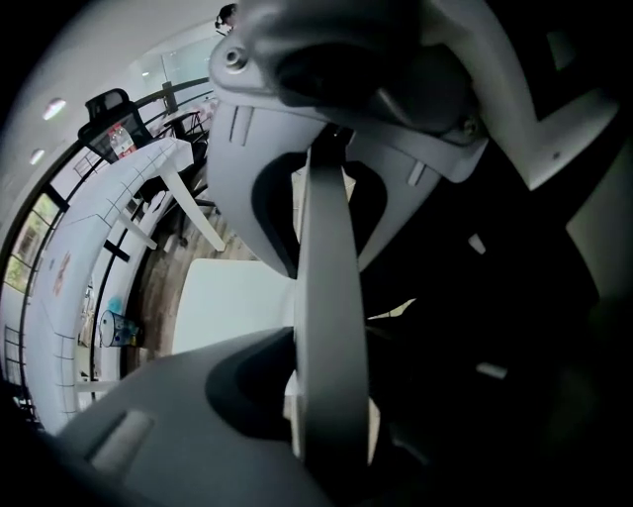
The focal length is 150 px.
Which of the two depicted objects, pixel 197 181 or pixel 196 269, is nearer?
pixel 196 269

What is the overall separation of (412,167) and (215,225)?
50.88 inches

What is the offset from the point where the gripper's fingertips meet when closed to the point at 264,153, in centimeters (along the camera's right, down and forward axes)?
(-3.1, -9.5, -5.7)

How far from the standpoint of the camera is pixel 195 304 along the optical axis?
14.93 inches

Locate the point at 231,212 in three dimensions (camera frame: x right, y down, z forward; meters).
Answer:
(-0.049, -0.023, 0.075)

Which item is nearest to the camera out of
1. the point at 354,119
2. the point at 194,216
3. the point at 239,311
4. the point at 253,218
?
the point at 354,119

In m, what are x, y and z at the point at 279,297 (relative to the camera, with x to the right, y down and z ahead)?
(-0.122, 0.135, 0.434)

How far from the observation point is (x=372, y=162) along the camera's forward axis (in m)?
0.061

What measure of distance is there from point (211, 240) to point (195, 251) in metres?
0.259

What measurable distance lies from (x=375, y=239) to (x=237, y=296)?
0.454 m

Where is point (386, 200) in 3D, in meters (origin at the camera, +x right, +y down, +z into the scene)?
(0.038, -0.030, 0.079)

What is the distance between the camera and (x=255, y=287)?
43.7 centimetres

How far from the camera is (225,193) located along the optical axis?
6.5 centimetres

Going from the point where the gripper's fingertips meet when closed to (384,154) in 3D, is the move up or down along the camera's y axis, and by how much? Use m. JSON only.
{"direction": "up", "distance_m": 0.098}

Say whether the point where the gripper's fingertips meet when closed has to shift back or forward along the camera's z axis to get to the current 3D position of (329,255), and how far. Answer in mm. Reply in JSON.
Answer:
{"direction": "back", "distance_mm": 53}

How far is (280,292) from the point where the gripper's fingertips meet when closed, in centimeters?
36.2

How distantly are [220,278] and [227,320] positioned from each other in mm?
139

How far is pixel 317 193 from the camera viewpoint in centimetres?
6.0

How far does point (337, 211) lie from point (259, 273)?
450mm

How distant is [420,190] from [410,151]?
2.6 centimetres

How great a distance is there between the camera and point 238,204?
7.1 centimetres

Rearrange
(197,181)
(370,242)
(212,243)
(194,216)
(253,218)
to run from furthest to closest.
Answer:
(197,181), (212,243), (194,216), (370,242), (253,218)

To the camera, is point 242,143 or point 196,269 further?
point 196,269

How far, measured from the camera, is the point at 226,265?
455mm

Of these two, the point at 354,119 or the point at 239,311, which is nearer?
the point at 354,119

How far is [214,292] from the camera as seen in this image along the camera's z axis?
0.409 meters

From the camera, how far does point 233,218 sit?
7.9cm
